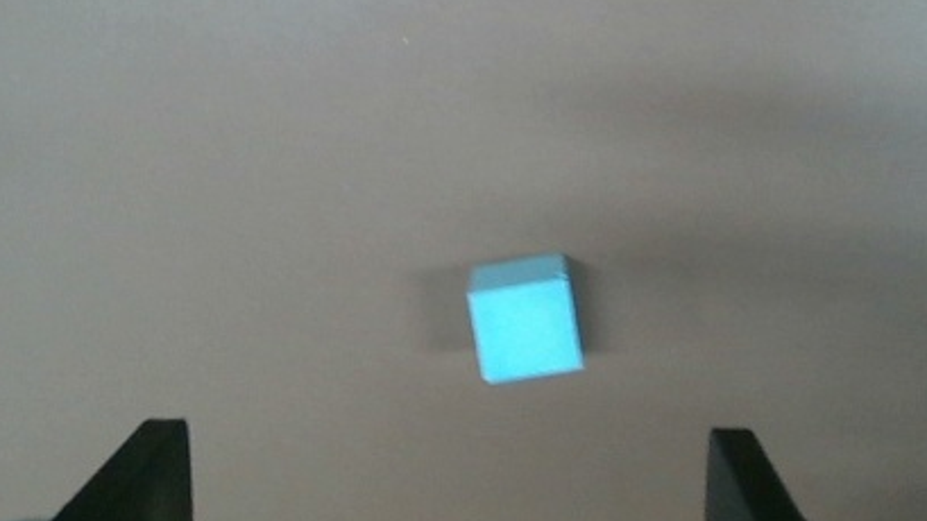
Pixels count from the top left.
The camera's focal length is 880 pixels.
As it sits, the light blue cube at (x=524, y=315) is 2.3 inches tall.
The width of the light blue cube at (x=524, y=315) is 2.5 inches.
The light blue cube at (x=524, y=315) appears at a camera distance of 21.5 inches.
